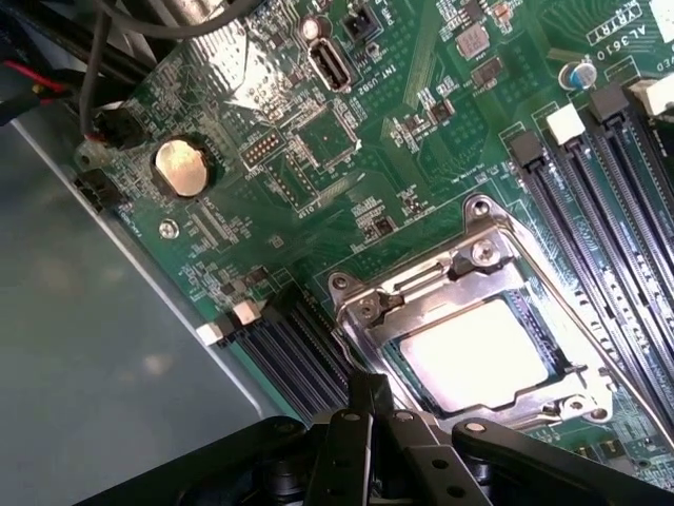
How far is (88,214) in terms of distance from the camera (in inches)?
6.23

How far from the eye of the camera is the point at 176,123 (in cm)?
14.4

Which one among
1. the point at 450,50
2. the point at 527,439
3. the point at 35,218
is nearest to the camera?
the point at 527,439

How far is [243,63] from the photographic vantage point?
0.131m

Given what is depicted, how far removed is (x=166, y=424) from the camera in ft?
0.476

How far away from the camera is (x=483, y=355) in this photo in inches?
5.82

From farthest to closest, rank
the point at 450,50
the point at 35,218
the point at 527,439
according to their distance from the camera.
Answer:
the point at 35,218, the point at 450,50, the point at 527,439

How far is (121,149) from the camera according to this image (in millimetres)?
141

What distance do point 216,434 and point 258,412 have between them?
0.026m

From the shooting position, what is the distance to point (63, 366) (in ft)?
0.412

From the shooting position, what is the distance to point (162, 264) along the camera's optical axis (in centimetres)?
17.1

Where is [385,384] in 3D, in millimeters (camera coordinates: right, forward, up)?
(16, 134, -41)

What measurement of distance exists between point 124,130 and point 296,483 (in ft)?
0.399

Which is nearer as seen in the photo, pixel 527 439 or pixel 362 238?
pixel 527 439

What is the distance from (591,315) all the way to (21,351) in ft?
0.588

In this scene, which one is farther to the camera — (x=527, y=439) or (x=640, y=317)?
(x=640, y=317)

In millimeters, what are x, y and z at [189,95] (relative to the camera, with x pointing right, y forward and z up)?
(-50, 139, 55)

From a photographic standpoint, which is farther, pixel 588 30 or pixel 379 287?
pixel 379 287

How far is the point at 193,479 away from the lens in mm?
79

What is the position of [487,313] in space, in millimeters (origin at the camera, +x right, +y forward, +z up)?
(51, 141, -19)

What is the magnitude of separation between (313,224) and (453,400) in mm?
86

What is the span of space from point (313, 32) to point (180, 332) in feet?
0.401

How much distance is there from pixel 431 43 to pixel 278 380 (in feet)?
0.457
